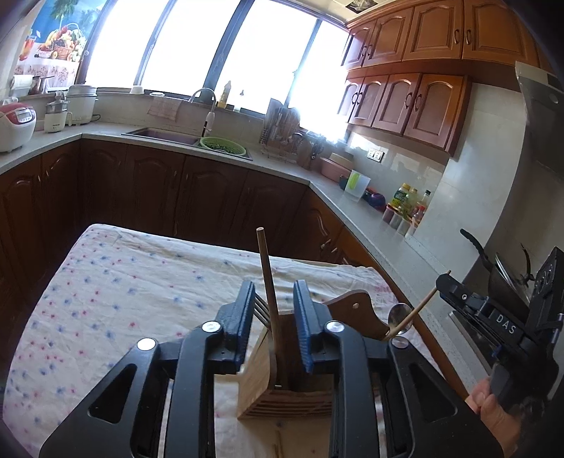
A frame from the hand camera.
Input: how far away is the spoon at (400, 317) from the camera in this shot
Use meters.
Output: 0.194m
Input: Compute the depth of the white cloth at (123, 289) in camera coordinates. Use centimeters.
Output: 28.4cm
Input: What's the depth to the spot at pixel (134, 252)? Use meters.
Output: 0.362m
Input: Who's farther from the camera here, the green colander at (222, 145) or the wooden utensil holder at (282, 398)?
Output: The green colander
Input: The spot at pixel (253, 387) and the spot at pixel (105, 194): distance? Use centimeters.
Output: 134.0cm
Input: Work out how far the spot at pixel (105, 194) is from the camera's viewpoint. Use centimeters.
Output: 101.0cm
